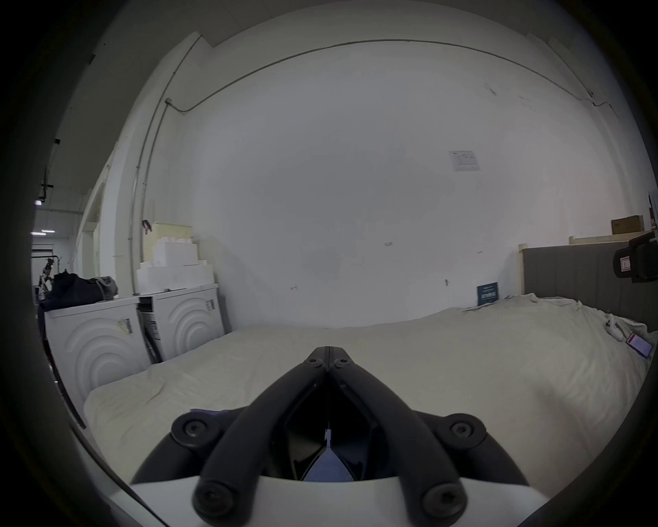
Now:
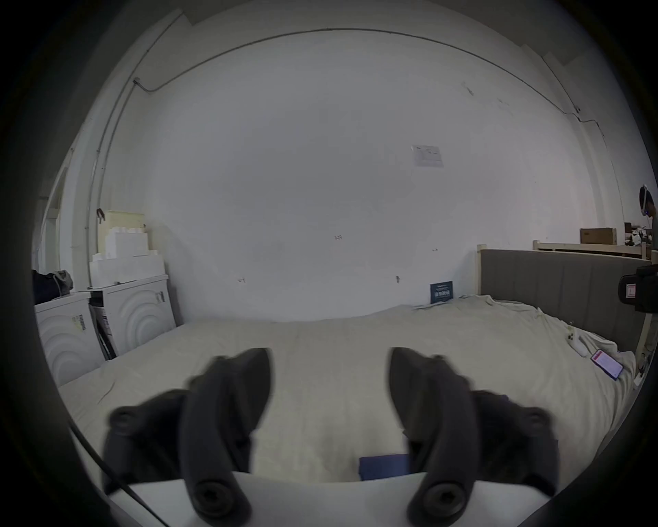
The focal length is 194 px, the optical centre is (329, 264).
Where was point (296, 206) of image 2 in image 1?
[346, 215]
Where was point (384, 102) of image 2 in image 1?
[416, 111]
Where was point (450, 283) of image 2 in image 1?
[495, 284]
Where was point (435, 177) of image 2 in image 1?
[473, 181]
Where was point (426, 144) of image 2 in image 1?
[462, 148]
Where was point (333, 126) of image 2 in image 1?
[373, 137]
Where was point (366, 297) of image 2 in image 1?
[416, 301]
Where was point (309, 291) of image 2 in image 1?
[361, 297]
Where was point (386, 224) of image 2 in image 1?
[432, 229]
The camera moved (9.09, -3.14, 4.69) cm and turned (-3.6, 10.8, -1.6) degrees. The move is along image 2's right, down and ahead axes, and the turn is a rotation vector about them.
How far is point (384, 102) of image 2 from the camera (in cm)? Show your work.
In image 1: (416, 111)
Lens distortion: too large to triangulate
Depth by eye: about 104.0 cm
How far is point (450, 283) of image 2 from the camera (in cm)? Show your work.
In image 1: (495, 284)
Lens distortion: too large to triangulate
Depth by eye: about 113.2 cm
